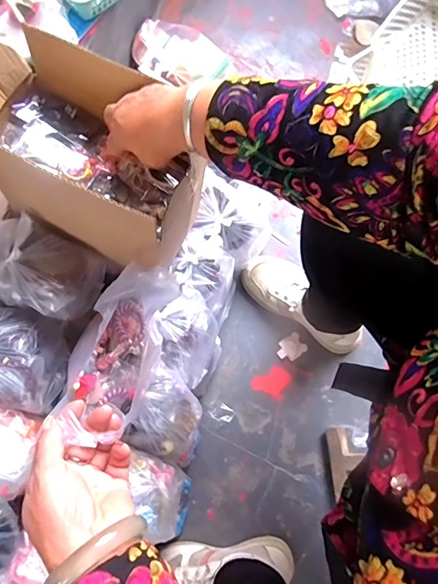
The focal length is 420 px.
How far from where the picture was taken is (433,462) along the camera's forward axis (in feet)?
0.75

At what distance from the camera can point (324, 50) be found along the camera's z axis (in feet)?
3.21

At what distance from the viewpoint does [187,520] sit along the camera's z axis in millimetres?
696

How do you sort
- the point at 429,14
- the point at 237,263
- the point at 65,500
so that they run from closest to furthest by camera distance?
the point at 65,500 < the point at 237,263 < the point at 429,14

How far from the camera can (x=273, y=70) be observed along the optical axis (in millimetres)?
938

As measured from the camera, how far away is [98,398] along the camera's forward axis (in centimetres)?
51.2

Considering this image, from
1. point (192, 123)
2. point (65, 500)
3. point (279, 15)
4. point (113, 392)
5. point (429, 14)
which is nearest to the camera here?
point (65, 500)

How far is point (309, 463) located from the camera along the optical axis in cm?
73.2

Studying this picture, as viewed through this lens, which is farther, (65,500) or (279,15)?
(279,15)

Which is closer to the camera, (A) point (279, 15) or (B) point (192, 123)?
(B) point (192, 123)

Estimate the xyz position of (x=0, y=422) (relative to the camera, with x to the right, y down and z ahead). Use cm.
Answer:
(-27.2, 16.2, 51.1)

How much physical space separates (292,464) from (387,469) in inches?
19.93

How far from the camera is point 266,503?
0.71m

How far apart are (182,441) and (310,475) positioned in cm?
28.0

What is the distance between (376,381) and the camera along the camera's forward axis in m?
0.38

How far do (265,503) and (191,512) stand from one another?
0.13 metres

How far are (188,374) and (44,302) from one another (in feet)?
0.74

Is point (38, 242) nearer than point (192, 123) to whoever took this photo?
No

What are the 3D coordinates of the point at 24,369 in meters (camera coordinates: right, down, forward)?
(-0.243, 0.098, 0.515)

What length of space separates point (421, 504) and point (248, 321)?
575 mm

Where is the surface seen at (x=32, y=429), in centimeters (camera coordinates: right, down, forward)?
(-23.5, 17.3, 51.8)

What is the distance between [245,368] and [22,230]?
0.44 m

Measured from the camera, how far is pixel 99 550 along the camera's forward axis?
10.51 inches
